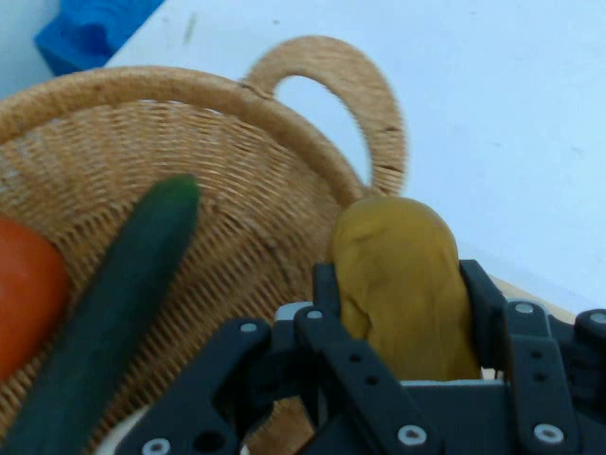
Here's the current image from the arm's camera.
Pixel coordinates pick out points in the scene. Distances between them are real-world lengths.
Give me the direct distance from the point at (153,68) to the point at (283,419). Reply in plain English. The Euclidean distance from the point at (153,68) to the point at (283,419) measures 201 mm.
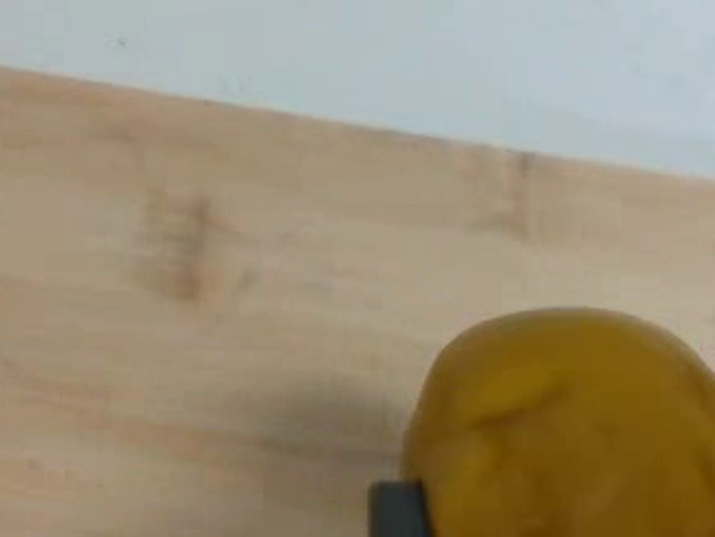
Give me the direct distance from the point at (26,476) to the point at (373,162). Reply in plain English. The Euclidean distance from the point at (26,476) to the point at (373,162) measures 91 mm.
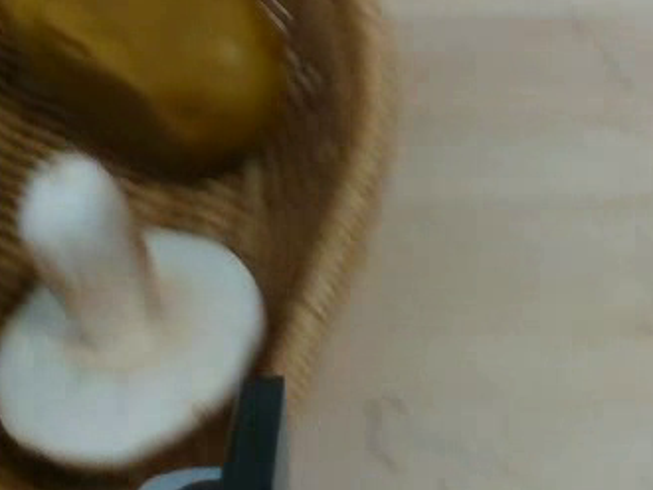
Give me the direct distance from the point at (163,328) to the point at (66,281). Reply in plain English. The Euclidean distance from the point at (163,328) to the point at (66,281) measures 35 mm.
